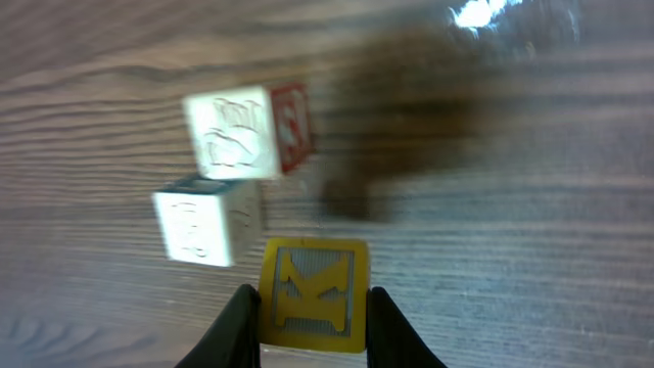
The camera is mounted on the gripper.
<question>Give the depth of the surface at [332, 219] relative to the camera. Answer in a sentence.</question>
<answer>The camera sees the surface at [332, 219] at a depth of 0.143 meters.</answer>
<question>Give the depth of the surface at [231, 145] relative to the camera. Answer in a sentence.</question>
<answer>The camera sees the surface at [231, 145] at a depth of 0.110 meters.</answer>
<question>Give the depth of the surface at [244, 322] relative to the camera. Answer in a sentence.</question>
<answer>The camera sees the surface at [244, 322] at a depth of 0.073 meters.</answer>
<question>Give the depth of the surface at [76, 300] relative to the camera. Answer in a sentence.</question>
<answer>The camera sees the surface at [76, 300] at a depth of 0.226 meters.</answer>
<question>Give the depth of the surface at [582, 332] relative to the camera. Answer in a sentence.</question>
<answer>The camera sees the surface at [582, 332] at a depth of 0.125 meters.</answer>
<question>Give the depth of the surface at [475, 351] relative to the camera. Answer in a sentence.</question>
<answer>The camera sees the surface at [475, 351] at a depth of 0.142 meters.</answer>
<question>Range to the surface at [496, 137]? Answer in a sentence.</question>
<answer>The camera is separated from the surface at [496, 137] by 0.113 meters.</answer>
